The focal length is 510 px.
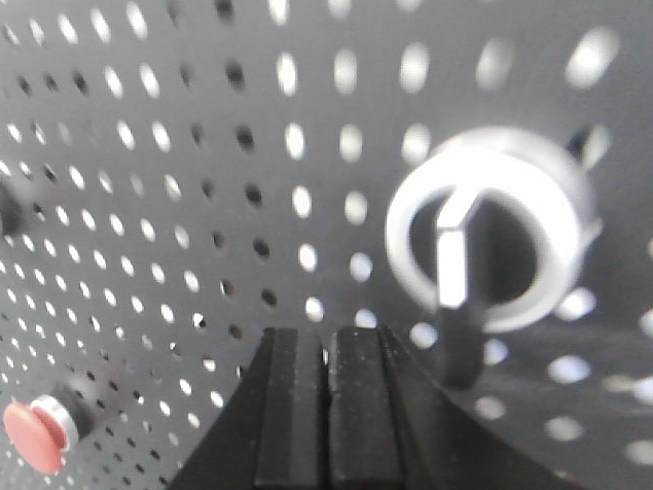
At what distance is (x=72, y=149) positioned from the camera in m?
0.189

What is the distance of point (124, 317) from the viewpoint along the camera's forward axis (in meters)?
0.211

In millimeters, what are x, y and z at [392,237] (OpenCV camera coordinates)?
(16, -2, 122)

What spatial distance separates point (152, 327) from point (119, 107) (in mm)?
86

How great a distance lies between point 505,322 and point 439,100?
0.174ft

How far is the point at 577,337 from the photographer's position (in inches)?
4.78

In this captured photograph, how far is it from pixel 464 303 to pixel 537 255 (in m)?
0.019

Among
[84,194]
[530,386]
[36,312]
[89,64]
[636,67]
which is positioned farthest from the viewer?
[36,312]

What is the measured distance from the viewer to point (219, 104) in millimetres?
147

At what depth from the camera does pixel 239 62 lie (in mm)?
138

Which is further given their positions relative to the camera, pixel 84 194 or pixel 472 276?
pixel 84 194

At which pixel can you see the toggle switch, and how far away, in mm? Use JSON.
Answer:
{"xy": [491, 230], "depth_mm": 112}

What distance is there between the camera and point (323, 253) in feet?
0.487

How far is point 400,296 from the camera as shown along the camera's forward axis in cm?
14.1

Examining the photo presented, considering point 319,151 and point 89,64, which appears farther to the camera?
point 89,64

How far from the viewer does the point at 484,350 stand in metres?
0.119

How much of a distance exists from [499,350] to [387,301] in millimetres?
32

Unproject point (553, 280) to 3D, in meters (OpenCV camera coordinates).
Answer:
(0.048, 0.007, 0.109)
